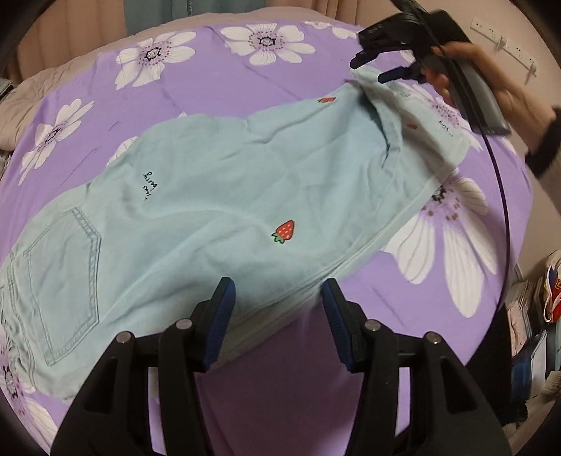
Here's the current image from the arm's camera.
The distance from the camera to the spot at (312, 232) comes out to 14.6 cm.
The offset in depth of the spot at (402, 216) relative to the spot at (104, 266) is 5.8 cm.
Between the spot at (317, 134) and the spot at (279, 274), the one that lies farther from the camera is the spot at (317, 134).
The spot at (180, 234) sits 12.5 cm from the camera.
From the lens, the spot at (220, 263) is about 12.5 cm away.
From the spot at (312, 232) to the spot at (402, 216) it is 8.5 cm.
